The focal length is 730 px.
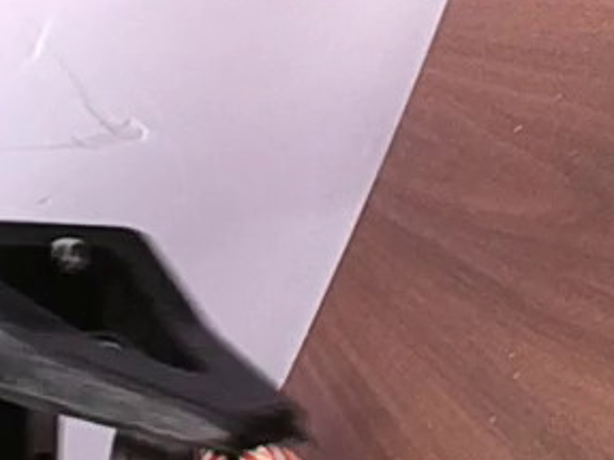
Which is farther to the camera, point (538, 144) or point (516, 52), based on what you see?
point (516, 52)

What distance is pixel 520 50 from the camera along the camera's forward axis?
1.122 ft

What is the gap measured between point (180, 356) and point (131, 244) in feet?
0.131

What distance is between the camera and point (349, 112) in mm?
489

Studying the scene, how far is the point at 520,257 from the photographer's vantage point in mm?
298

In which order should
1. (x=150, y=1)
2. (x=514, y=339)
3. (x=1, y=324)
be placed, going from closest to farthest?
1. (x=1, y=324)
2. (x=514, y=339)
3. (x=150, y=1)

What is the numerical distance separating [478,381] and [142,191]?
26.3 cm

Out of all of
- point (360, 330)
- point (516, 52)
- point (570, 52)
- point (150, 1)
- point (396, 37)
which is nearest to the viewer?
point (570, 52)

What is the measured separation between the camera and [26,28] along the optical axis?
1.350 feet

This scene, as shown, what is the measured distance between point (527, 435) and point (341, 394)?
142 mm

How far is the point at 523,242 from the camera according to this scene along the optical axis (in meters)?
0.299

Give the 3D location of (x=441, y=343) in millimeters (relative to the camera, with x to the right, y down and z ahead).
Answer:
(62, 51, 326)

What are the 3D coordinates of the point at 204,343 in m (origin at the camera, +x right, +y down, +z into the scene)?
(-0.016, 0.018, 0.114)

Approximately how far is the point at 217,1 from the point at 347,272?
0.187 m

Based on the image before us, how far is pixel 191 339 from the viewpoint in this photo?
11.5 centimetres

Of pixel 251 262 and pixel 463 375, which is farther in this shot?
pixel 251 262

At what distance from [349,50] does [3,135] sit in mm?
232

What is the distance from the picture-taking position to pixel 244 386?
0.100 meters

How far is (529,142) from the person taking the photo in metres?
0.317

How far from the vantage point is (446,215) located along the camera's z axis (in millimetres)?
357

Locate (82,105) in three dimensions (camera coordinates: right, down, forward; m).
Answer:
(-0.139, -0.080, 0.437)

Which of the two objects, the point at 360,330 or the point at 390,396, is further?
the point at 360,330

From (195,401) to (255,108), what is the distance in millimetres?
393
